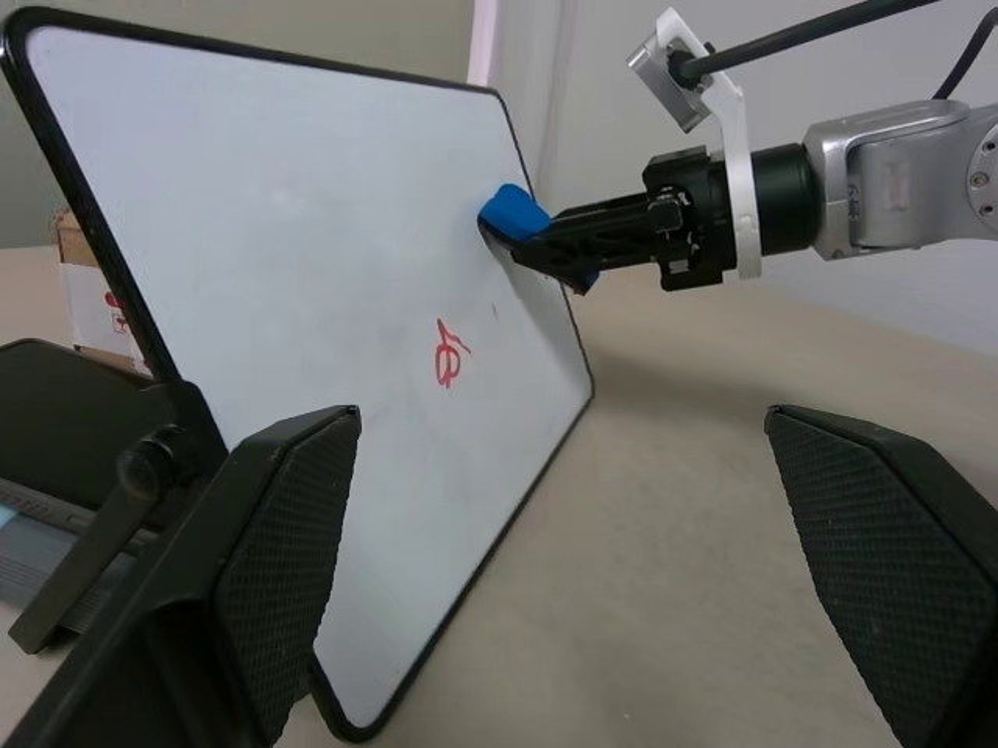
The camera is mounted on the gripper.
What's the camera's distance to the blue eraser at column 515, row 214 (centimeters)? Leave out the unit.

29.8

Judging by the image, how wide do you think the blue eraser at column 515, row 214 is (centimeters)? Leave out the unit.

2.7

